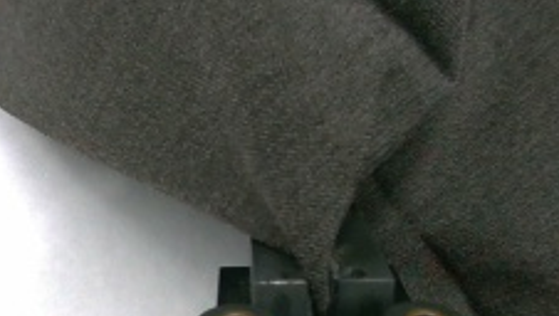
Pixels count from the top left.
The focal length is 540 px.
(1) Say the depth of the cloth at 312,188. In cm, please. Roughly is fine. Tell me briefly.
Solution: Close to 9 cm.
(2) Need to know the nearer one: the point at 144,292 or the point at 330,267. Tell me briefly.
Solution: The point at 330,267 is the nearer one.
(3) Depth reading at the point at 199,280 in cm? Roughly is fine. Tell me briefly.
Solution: I'd say 15 cm.
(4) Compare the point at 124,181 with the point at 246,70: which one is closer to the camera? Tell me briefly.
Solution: Should be the point at 246,70.
